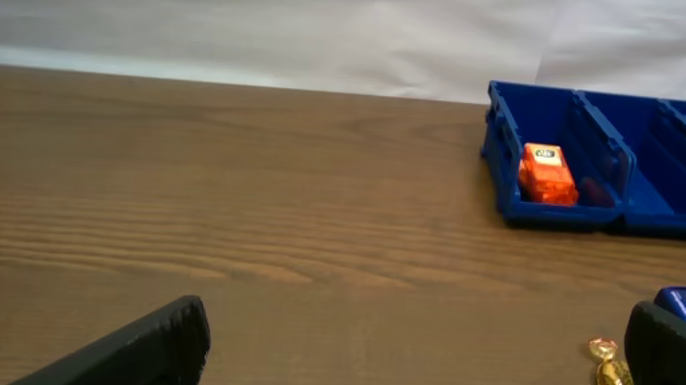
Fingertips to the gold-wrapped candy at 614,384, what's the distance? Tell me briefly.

Around 23.0 cm to the gold-wrapped candy at 614,384.

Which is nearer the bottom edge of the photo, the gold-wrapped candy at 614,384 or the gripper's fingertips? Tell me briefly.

The gold-wrapped candy at 614,384 is nearer the bottom of the photo than the gripper's fingertips.

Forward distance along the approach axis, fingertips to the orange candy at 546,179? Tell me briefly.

Estimated 27.9 cm.

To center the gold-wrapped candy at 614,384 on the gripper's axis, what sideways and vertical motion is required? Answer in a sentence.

Move 11.9 cm right and 16.2 cm down.

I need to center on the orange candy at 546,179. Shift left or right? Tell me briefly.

Right!

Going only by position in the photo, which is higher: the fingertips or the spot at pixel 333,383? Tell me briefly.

The fingertips are higher in the photo.

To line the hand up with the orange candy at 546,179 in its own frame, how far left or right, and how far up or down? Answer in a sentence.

Move the gripper 10.6 cm right and 10.9 cm down.

